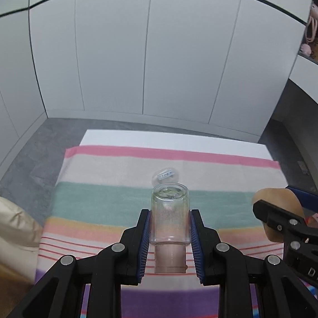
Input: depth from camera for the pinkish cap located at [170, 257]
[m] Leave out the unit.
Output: 0.10
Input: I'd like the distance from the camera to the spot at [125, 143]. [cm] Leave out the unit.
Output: 42
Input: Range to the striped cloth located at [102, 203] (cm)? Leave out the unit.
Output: 31
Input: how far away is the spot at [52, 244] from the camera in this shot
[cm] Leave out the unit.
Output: 24
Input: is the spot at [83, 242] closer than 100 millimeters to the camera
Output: no
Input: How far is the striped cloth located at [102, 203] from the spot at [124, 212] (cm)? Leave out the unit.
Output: 5
